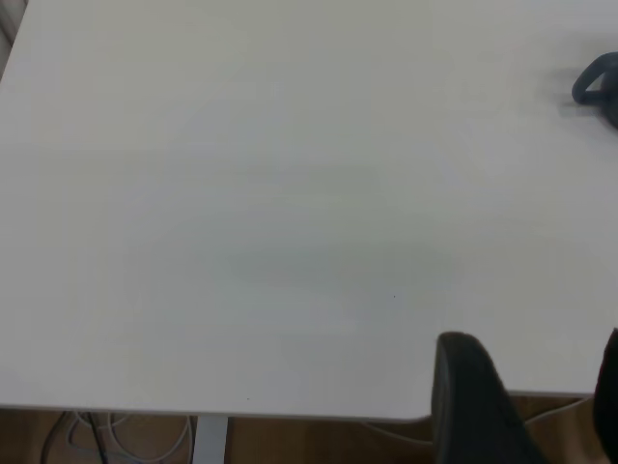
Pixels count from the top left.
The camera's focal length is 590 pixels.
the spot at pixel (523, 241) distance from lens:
51 centimeters
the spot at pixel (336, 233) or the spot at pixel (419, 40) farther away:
The spot at pixel (419, 40)
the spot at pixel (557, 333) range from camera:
47 centimeters
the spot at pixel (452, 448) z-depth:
8 centimeters
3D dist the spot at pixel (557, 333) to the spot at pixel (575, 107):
23 centimeters
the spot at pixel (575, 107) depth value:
57 centimeters
